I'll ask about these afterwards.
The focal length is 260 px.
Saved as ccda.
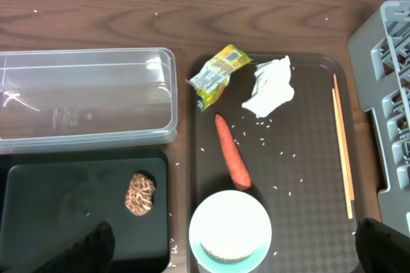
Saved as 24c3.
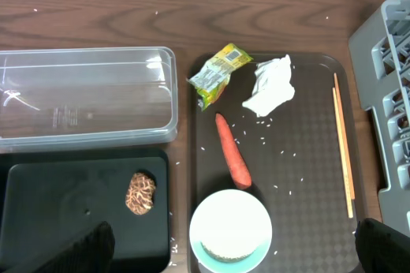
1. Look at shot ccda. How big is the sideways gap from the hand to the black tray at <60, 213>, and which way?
Left 273 millimetres
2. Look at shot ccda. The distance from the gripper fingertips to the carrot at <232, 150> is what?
331 millimetres
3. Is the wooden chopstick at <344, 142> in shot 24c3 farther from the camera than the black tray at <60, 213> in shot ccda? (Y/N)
Y
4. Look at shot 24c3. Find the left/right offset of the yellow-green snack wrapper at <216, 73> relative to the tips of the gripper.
Left 30 millimetres
